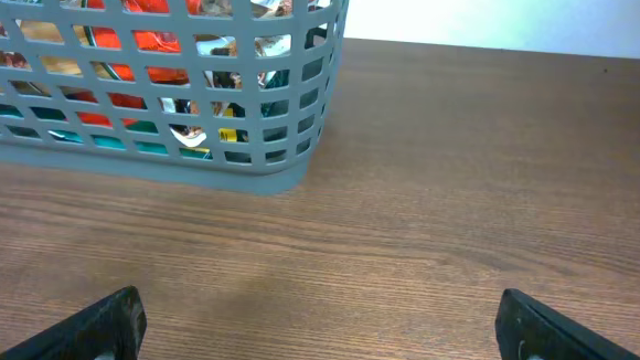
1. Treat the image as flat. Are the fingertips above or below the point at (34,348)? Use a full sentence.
The fingertips appear above the point at (34,348) in the image.
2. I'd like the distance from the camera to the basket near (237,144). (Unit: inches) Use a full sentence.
The distance between the lens and the basket near (237,144) is 10.3 inches.
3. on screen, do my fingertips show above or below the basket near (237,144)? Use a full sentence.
In the image, the fingertips are below the basket near (237,144).
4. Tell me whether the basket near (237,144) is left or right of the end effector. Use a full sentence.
In the photo, the basket near (237,144) is found to the left of the gripper.
